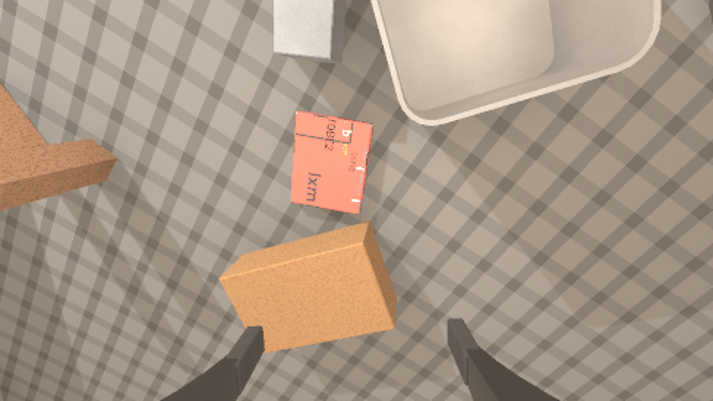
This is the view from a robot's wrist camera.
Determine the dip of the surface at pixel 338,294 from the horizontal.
Approx. 0 deg.
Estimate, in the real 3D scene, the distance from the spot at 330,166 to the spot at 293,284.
Approx. 75 millimeters.
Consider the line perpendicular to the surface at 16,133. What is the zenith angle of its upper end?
Approx. 90 deg.
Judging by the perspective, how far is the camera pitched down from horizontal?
Approx. 69 deg.
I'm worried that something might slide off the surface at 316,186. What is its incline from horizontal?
Approx. 0 deg.
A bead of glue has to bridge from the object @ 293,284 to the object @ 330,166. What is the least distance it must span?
Approx. 8 millimeters.
